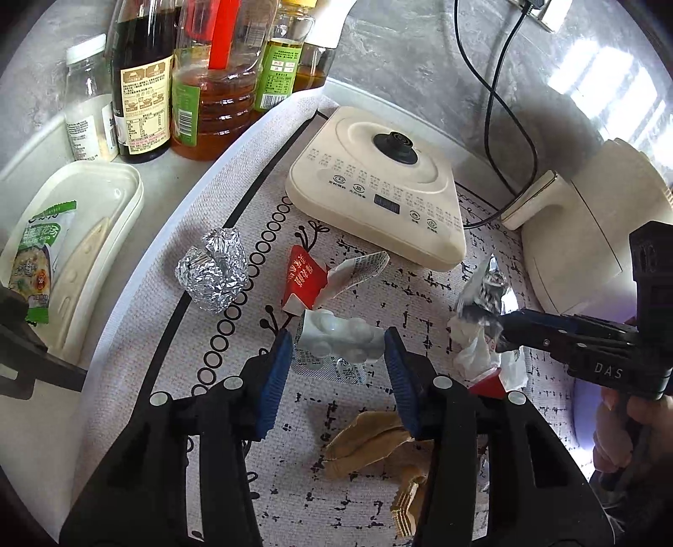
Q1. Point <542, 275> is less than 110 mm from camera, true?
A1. no

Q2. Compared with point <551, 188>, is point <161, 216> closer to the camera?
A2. yes

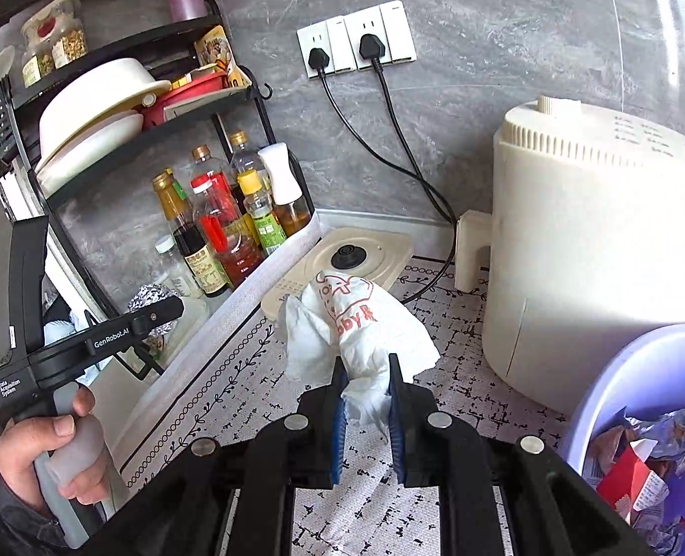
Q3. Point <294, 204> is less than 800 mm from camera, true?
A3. yes

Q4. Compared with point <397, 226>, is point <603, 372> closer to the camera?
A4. yes

